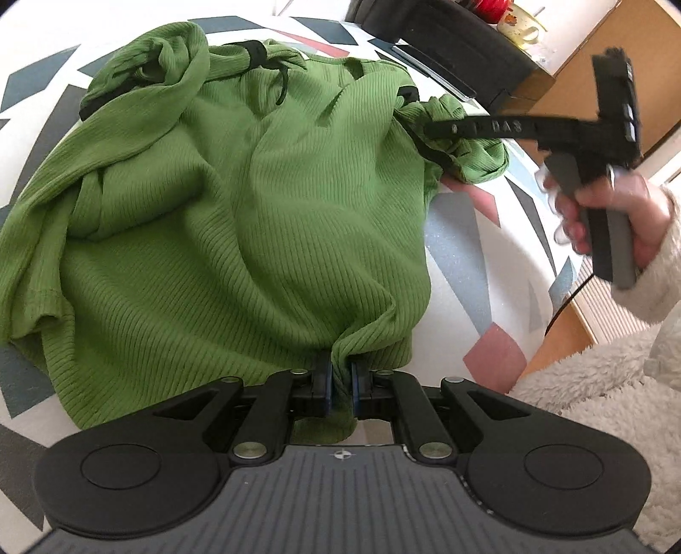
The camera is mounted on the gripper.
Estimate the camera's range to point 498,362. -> 8.6 inches
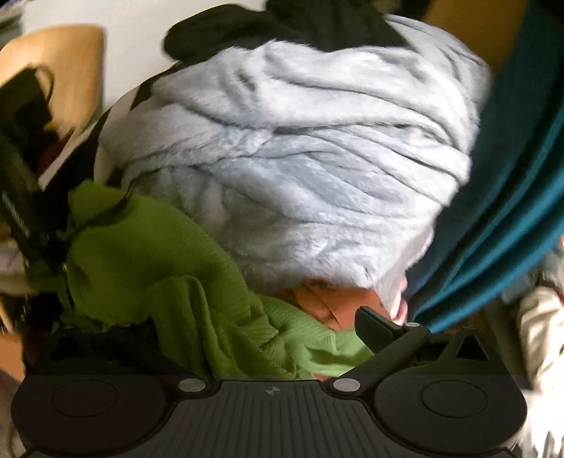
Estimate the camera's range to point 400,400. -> 1.9 inches
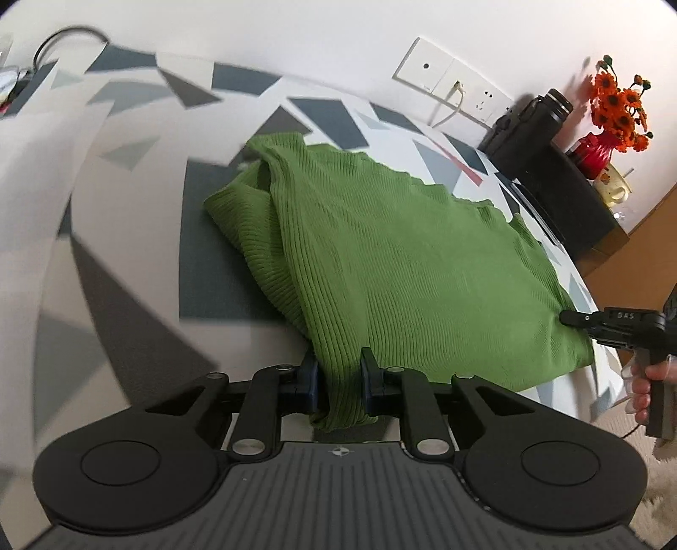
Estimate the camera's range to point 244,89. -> 13.3 inches
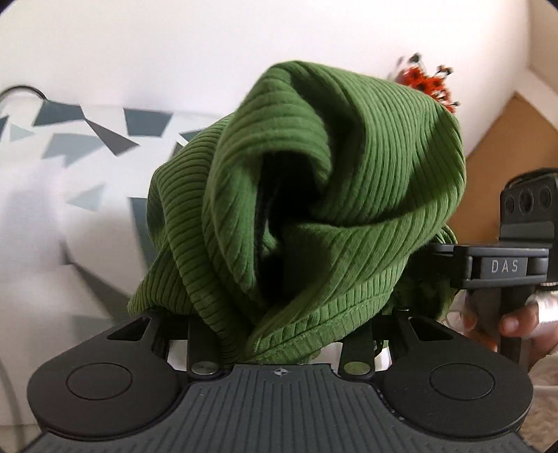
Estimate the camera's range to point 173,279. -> 3.3 inches
